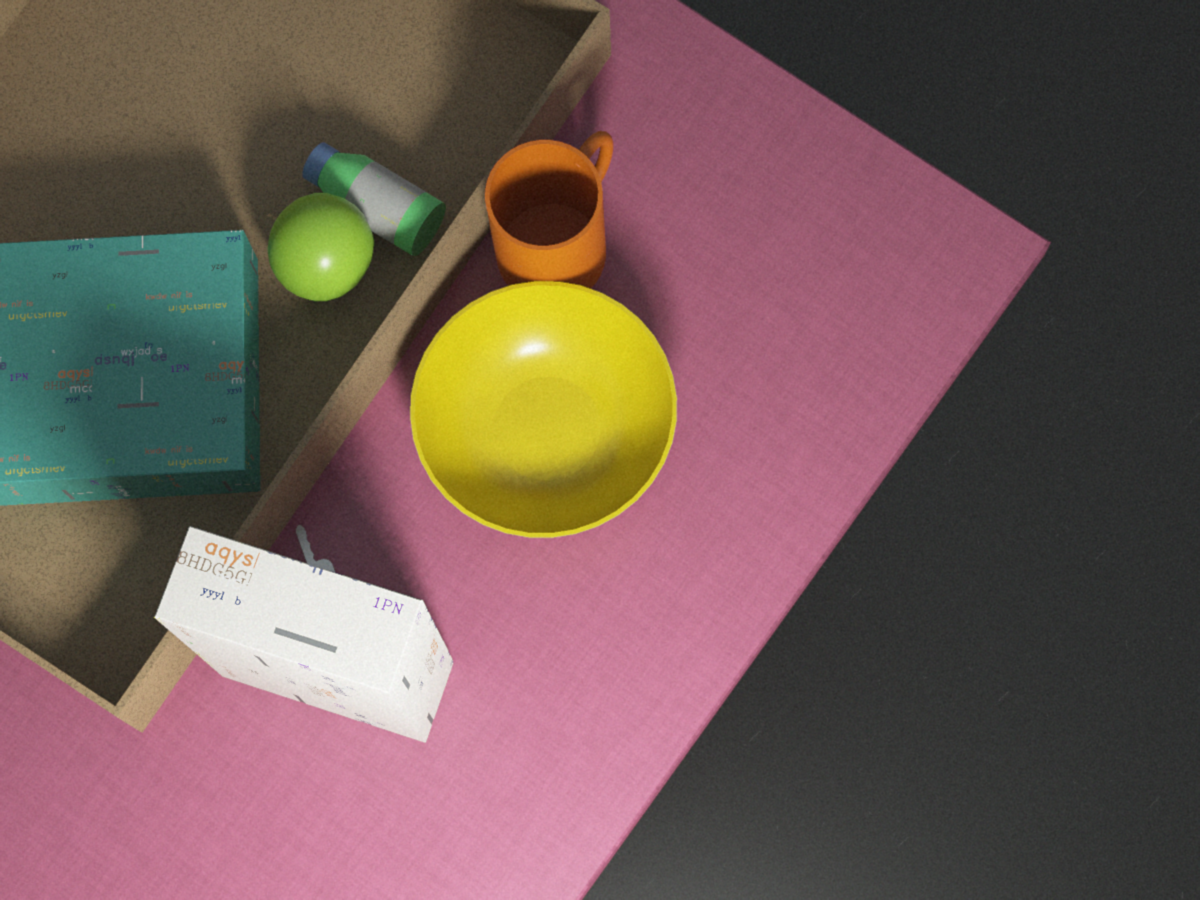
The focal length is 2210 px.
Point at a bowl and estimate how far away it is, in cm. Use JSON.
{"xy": [543, 409], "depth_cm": 157.4}
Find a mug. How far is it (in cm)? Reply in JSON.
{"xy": [550, 211], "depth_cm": 161.3}
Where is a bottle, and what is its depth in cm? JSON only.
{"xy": [378, 196], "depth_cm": 157.3}
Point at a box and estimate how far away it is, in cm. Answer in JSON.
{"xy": [307, 633], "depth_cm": 131.6}
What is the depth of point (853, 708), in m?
2.40
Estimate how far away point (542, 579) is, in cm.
154.5
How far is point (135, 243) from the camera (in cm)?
154.7
